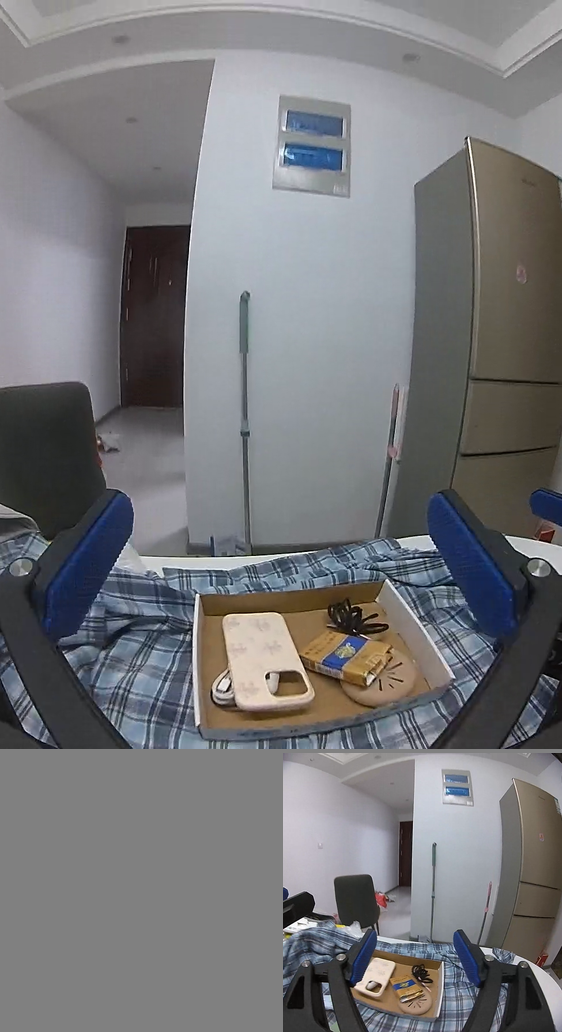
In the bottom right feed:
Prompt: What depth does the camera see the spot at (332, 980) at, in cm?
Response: 4.9 cm

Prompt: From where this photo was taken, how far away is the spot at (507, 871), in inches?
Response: 38.9 in

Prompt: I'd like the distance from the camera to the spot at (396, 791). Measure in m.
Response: 2.104 m

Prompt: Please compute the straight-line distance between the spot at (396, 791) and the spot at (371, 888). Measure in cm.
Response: 230.7 cm

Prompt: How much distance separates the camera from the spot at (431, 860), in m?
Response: 1.331 m

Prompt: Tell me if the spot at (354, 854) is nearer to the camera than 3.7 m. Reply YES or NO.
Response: YES

